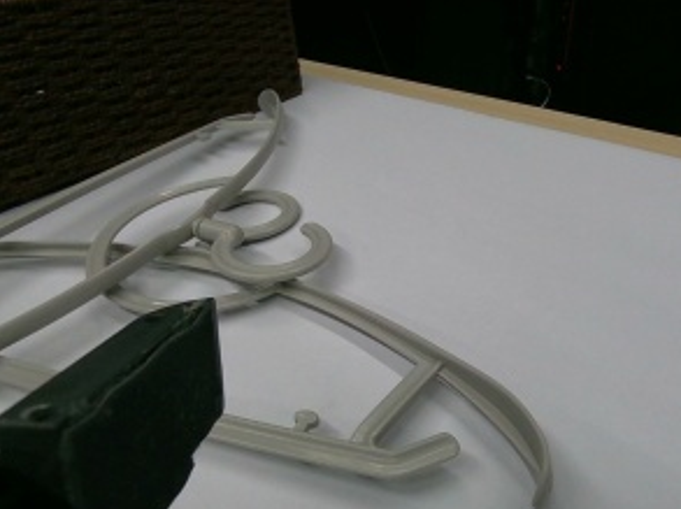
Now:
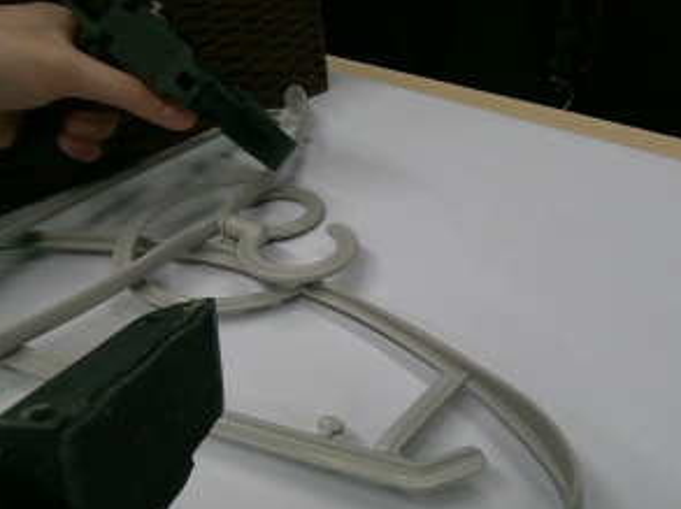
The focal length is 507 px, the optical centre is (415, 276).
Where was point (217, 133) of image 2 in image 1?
[188, 140]
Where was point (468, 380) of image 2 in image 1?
[441, 369]
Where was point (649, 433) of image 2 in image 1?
[619, 413]
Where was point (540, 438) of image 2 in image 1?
[512, 422]
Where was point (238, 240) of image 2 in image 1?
[212, 243]
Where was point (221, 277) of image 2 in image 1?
[197, 280]
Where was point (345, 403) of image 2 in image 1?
[321, 397]
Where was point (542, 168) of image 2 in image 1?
[514, 163]
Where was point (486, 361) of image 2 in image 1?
[460, 351]
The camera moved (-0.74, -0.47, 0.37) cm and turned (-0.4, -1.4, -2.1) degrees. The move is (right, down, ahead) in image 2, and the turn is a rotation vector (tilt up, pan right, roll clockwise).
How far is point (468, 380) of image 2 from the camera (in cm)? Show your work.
In image 1: (441, 369)
Lens distortion: small
Corrected for the turn = (441, 369) rotated by (0.4, 1.4, 2.1) degrees = (450, 367)
Parallax in x = 450 - 468 = -18 px
Pixels from centre = 450 - 415 = 35 px
Depth = (focal length × move right - pixels from centre × move ahead) / parallax = (507 × (-0.74) - 35 × 0.37) / (-18) = (-375.18 - 12.95) / (-18) = -388.13 / (-18) = 21.6 cm
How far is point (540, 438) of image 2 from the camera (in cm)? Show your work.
In image 1: (512, 422)
Lens distortion: small
Corrected for the turn = (512, 422) rotated by (0.4, 1.4, 2.1) degrees = (519, 423)
Parallax in x = 519 - 540 = -21 px
Pixels from centre = 519 - 415 = 104 px
Depth = (focal length × move right - pixels from centre × move ahead) / parallax = (507 × (-0.74) - 104 × 0.37) / (-21) = (-375.18 - 38.48) / (-21) = -413.66 / (-21) = 19.7 cm
